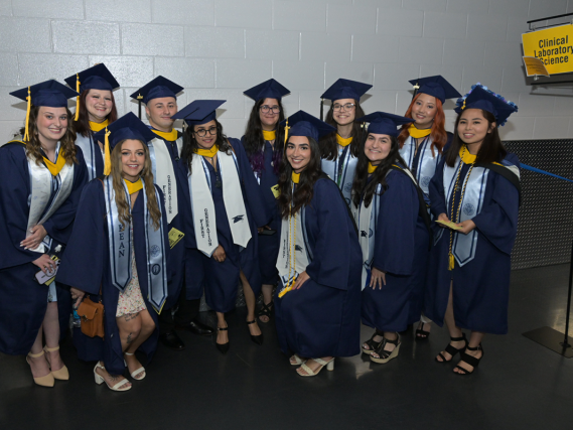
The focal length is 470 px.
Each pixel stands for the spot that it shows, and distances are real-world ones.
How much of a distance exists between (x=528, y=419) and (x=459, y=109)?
2.01 meters

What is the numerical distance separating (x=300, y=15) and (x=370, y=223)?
7.31 feet

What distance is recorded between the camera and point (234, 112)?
4.29m

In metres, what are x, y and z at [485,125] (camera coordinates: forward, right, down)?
(3.12, 1.31, -0.59)

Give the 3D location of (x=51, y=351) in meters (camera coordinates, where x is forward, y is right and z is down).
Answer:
(3.12, -1.58, 0.92)

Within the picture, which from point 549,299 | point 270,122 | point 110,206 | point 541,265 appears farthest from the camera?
point 541,265

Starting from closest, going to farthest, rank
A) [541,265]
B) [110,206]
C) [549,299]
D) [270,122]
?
[110,206] < [270,122] < [549,299] < [541,265]

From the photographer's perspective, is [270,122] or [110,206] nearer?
[110,206]

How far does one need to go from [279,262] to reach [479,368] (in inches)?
63.5

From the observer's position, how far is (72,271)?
276cm

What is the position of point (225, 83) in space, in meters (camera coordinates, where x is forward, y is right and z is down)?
(4.20, -0.55, -1.19)

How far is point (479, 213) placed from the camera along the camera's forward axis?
306 cm

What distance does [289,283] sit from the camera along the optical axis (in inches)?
128

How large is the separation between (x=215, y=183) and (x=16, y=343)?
5.45 ft

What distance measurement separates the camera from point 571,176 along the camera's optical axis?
5494 mm

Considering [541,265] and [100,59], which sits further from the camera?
[541,265]

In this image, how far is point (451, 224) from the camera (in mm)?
3100

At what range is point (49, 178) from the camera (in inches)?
113

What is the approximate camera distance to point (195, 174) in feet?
11.1

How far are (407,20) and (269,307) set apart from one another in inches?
123

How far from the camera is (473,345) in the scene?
332cm

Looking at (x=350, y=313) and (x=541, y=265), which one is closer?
(x=350, y=313)

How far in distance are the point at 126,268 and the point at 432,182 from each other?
221 centimetres
